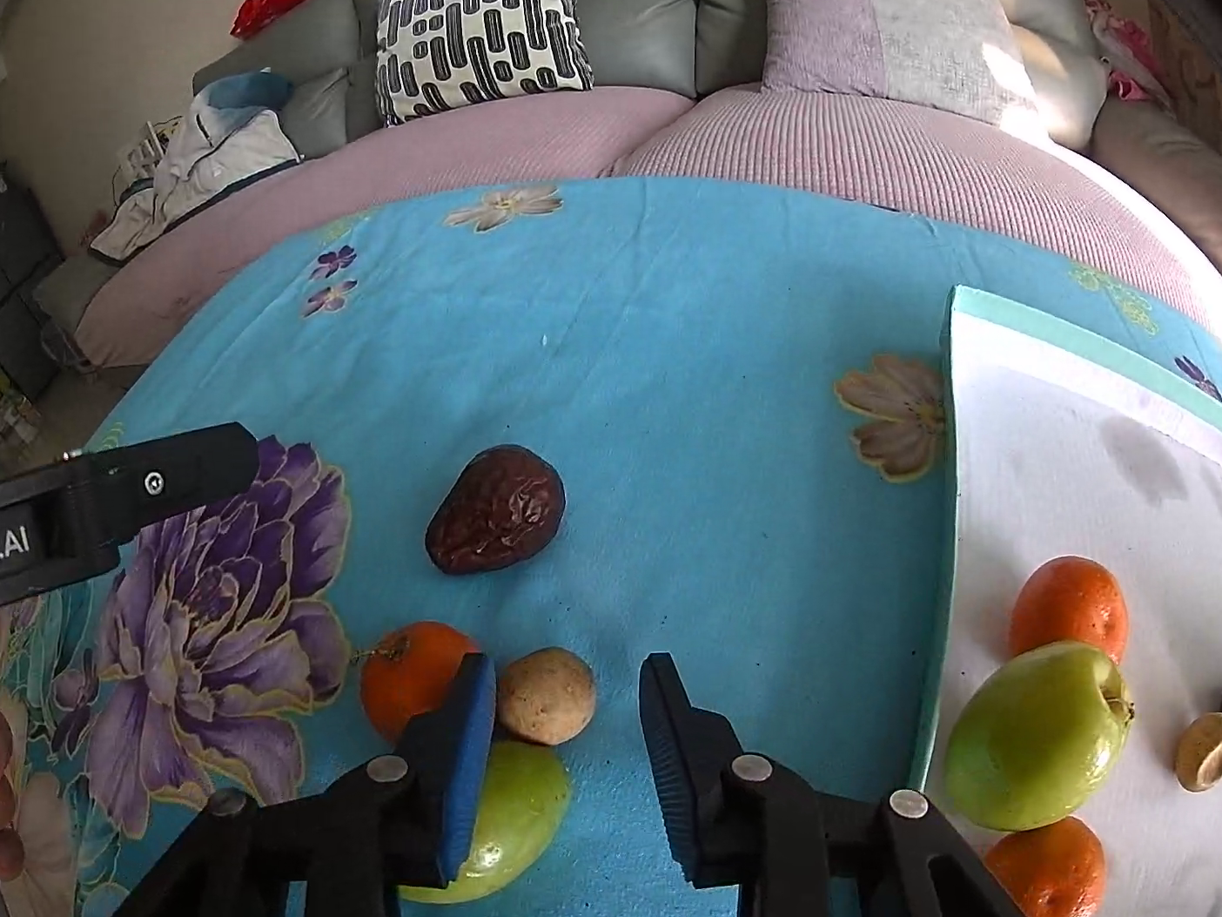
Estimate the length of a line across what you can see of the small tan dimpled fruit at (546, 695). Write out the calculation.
Real span ≈ 2.4 cm
Edge pixels: (546, 648), (546, 745)
Span in the image = 745 - 648 = 97 px
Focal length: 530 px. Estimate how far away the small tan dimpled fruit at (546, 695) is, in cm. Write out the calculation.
Depth = focal length × real span / span in the image = 530 × 2.4 / 97 = 13.1 cm
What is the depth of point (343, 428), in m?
0.228
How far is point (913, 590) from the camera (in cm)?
13.2
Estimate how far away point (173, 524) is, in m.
0.219
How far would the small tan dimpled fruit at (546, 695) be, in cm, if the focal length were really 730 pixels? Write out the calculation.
Depth = focal length × real span / span in the image = 730 × 2.4 / 97 = 18.1 cm
